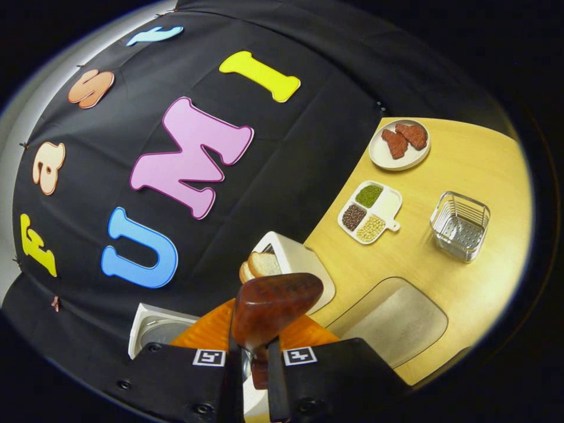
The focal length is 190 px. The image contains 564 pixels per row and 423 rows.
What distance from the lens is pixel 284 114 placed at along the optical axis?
0.567 meters

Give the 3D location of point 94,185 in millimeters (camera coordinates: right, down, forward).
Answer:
(-639, -113, 403)

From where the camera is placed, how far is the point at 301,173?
25.35 inches

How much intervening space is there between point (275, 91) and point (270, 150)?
0.819ft

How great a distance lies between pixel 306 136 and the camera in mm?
613

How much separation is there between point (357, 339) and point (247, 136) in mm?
611

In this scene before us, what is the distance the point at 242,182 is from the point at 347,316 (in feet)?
1.709

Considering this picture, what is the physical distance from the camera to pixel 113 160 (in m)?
0.416

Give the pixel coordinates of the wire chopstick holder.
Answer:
[460,225]

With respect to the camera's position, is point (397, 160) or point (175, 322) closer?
point (175, 322)

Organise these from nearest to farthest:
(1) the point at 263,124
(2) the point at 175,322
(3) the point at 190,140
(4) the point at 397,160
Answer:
(2) the point at 175,322
(4) the point at 397,160
(3) the point at 190,140
(1) the point at 263,124

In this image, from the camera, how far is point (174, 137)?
18.75 inches

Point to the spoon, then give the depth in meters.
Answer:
(274, 308), 0.068 meters

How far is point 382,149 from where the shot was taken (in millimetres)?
480

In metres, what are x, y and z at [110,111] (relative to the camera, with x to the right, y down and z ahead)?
(-0.577, -0.421, 0.355)

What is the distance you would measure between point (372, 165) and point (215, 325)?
1.893 ft

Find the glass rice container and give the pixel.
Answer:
[394,320]

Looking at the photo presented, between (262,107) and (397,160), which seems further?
(262,107)

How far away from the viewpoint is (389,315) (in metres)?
0.259

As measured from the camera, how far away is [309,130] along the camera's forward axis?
61.0cm
